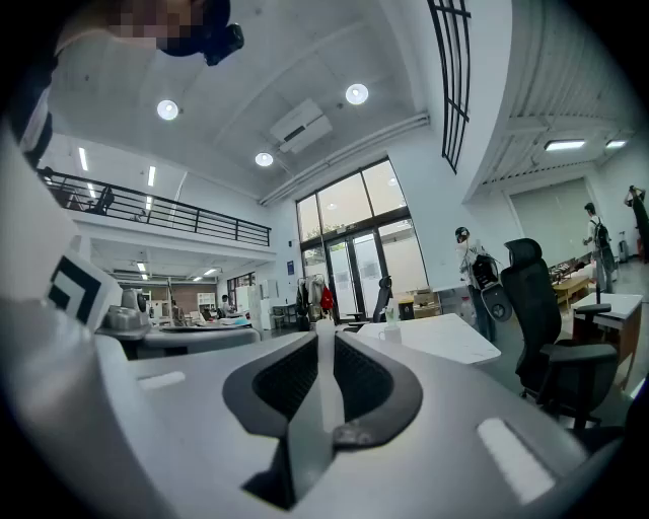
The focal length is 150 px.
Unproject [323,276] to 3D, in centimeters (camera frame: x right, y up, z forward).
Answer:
(-6.5, -55.8, 452.5)

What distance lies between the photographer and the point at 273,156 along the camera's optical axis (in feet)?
13.02

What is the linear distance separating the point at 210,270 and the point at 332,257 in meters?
4.71

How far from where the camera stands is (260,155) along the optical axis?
3.60 meters

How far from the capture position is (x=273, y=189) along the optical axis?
543.7 centimetres

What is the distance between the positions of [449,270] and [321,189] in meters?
4.32

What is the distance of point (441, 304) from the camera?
240.0 centimetres

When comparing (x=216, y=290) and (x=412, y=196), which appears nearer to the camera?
(x=412, y=196)

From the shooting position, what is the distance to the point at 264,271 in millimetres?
5566

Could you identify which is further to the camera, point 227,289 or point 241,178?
point 227,289

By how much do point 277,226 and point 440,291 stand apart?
5180 mm

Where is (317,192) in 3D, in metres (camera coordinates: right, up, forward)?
(-0.281, 2.225, 4.956)

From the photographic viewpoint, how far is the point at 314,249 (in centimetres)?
479.9

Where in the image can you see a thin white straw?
(323, 374)

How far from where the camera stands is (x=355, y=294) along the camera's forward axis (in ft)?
13.07

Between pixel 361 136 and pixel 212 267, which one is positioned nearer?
pixel 361 136

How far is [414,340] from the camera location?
65.5cm

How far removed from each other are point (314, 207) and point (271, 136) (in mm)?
2607
